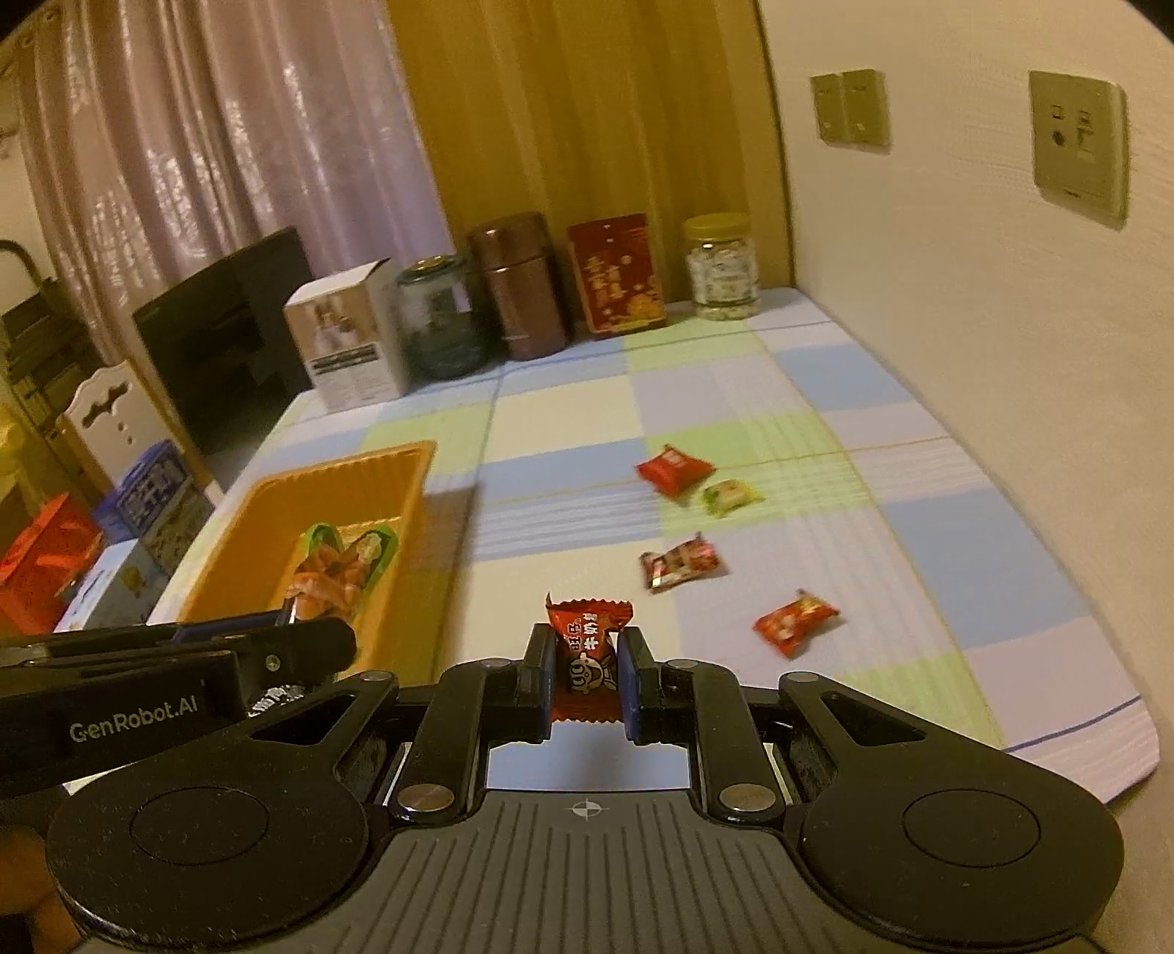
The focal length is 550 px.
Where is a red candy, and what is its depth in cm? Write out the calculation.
Pixel: (670, 472)
Edges: (662, 451), (688, 487)
Size in pixels = √((688 - 662)² + (487 - 451)²) = 44 px
Real size ≈ 3.7 cm
Distance from the camera = focal length × real size / size in pixels = 550 × 3.7 / 44 = 46.2 cm
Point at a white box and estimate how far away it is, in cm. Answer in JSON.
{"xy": [340, 319], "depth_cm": 66.6}
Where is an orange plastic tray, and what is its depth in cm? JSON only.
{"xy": [360, 492], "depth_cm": 51.0}
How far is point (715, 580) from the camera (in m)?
0.377
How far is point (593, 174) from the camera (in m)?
0.679
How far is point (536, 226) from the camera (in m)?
0.655
